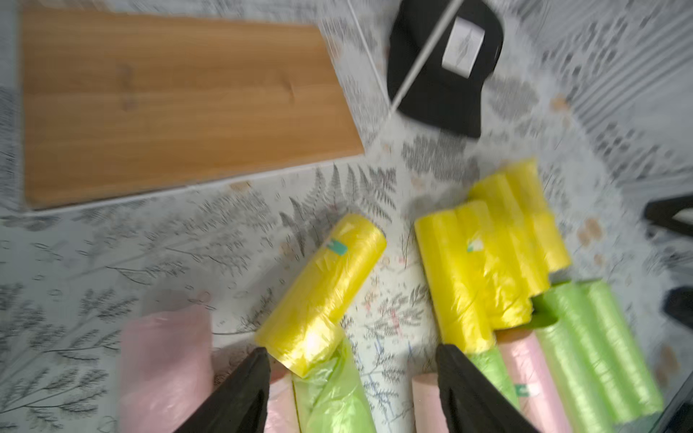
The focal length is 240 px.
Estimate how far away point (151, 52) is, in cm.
24.9
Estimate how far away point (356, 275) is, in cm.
21.4
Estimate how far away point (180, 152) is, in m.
0.229
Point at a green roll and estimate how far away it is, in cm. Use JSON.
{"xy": [329, 393], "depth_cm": 17.4}
